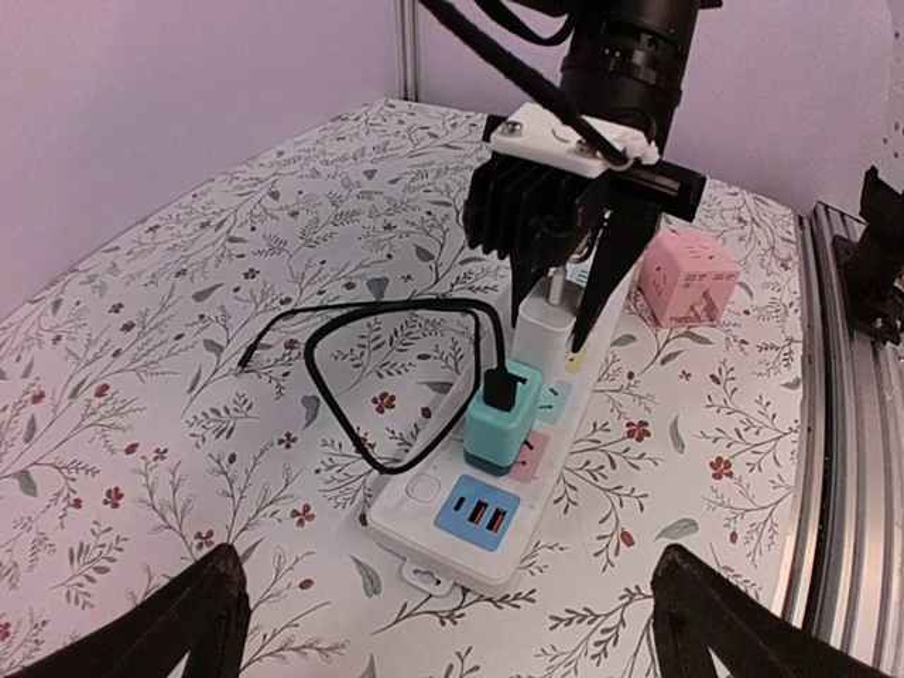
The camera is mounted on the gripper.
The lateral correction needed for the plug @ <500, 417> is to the right.
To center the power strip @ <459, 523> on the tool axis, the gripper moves 0.5 centimetres right and 9.2 centimetres down.
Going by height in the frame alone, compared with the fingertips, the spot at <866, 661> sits lower.
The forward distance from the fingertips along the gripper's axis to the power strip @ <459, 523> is 10.1 centimetres.
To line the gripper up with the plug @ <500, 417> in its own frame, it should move 2.3 centimetres right and 3.8 centimetres down.
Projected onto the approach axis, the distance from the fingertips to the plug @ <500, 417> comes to 11.6 centimetres.
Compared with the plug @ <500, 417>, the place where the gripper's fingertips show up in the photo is lower.
